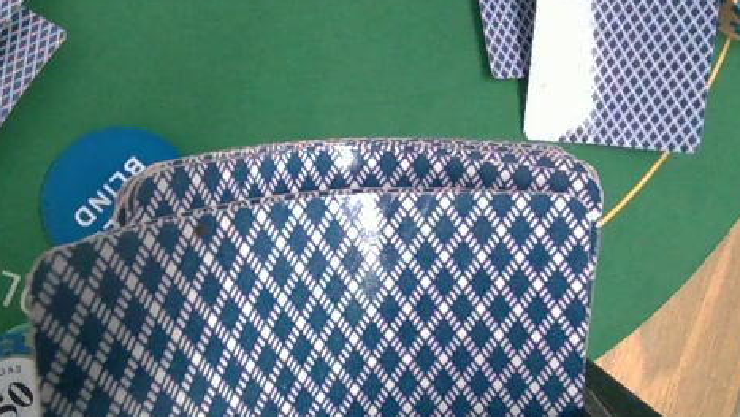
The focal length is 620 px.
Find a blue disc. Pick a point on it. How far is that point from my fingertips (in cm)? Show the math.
Where the fingertips would meet: pixel (378, 388), depth ≈ 9.5 cm
Blue disc: pixel (84, 178), depth ≈ 20.1 cm
Ahead = object depth − fingertip depth = 20.1 − 9.5 = 10.6 cm
Right of the fingertips ≈ -9.4 cm
Down from the fingertips ≈ -3.0 cm
Distance = √(ahead² + right² + down²) = √(10.6² + (-9.4)² + (-3.0)²) = 14.5 cm
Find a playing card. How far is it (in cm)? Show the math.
Position in the image: (626, 3)
Edge pixels: (538, 12), (715, 30)
Span in the image = √((715 − 538)² + (30 − 12)²) = 178 px
True span ≈ 6.3 cm
Depth = focal length × true span ÷ span in the image = 620 × 6.3 ÷ 178 = 21.9 cm
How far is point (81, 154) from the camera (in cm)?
20.2
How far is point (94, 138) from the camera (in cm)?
20.3
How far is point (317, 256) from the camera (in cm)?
6.5
